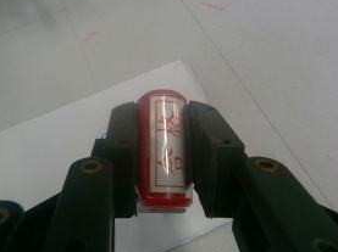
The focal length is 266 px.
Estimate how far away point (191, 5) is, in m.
0.22
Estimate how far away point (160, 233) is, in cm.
14.3
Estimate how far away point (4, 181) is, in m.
0.17
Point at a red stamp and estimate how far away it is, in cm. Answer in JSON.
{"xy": [163, 146], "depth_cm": 9.0}
